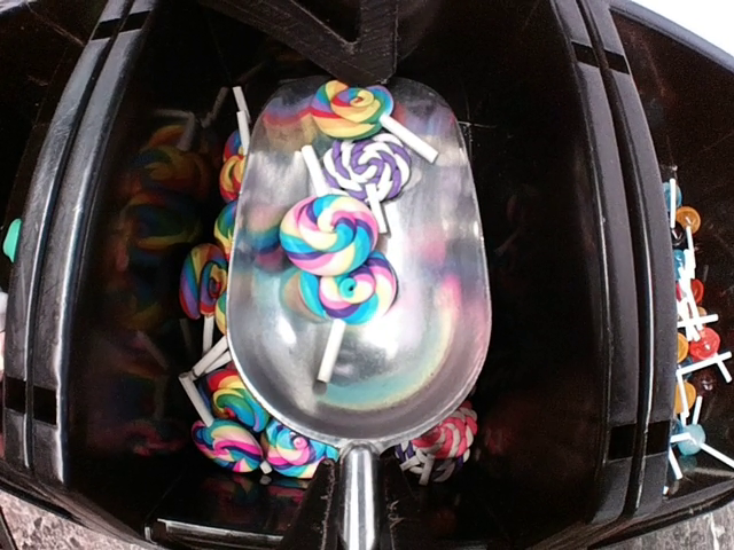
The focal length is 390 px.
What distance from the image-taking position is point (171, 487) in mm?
97

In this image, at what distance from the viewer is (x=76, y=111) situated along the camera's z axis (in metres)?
0.07

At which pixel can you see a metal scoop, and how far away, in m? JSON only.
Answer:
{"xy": [390, 332], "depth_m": 0.104}

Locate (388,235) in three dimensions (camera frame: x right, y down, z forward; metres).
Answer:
(0.009, -0.012, 0.112)

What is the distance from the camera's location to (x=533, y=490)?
84 millimetres

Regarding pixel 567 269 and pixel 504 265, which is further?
pixel 504 265

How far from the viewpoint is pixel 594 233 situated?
0.238 feet

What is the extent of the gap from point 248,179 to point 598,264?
8.9cm

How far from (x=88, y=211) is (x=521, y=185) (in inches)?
4.47

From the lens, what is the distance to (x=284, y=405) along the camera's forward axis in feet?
0.29

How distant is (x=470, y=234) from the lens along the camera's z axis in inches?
3.96

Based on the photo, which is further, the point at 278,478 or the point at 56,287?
the point at 278,478

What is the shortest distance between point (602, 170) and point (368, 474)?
0.08 meters

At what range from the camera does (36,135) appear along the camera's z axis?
14.5 centimetres

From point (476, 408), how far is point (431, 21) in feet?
0.44

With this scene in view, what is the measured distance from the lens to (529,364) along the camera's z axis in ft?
0.33

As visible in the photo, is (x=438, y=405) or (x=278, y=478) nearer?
(x=438, y=405)

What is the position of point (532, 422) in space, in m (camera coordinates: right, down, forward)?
(0.047, 0.039, 0.092)
